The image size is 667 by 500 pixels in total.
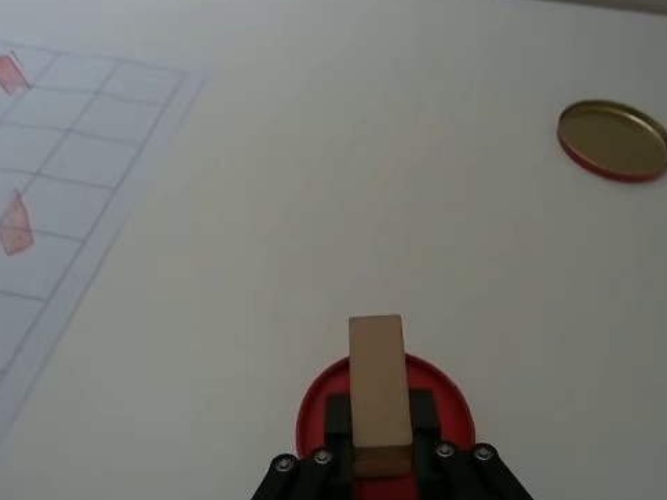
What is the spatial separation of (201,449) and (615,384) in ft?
0.544

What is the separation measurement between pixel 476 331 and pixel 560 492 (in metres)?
0.070

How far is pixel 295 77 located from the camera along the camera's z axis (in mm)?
322

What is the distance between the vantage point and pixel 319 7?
0.365m

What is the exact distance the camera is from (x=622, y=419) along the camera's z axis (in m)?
0.206

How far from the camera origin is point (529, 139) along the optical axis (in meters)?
0.300

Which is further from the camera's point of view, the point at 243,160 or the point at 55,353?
the point at 243,160

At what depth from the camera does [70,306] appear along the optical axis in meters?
0.232

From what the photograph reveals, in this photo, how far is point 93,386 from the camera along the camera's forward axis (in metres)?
0.211

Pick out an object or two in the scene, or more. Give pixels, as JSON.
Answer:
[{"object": "single flat red disc", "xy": [316, 419]}]

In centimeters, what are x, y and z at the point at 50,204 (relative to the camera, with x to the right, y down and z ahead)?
(-13.2, -2.1, 26.2)

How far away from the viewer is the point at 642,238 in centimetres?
26.2

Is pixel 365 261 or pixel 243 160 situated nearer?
pixel 365 261

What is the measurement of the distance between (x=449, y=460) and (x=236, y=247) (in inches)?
5.60

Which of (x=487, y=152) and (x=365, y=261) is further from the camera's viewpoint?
(x=487, y=152)

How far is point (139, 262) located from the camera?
9.67 inches

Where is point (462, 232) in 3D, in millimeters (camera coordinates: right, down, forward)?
(63, -9, 261)

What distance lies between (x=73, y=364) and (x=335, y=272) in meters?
0.112
